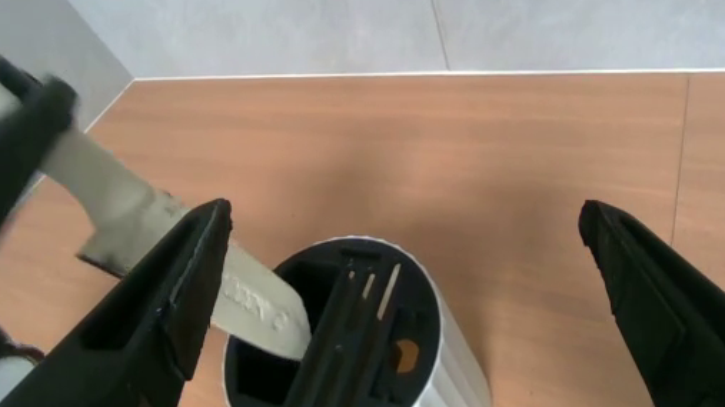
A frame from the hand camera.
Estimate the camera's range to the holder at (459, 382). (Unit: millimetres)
309 mm

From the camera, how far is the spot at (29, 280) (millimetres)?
828 mm

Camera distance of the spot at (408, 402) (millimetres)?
255 mm

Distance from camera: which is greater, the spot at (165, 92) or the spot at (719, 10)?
The spot at (165, 92)

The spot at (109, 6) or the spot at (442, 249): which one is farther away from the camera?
The spot at (109, 6)

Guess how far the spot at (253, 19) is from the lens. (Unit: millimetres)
829 mm

